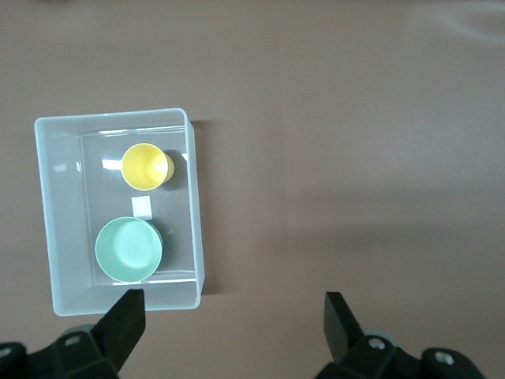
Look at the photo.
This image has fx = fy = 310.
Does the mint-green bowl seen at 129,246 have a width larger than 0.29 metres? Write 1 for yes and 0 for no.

0

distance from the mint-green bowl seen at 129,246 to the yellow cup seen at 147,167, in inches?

Roughly 6.3 inches.

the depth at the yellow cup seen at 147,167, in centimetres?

Roughly 56.8 centimetres.

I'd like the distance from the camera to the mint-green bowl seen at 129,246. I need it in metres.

Roughly 0.590 metres.

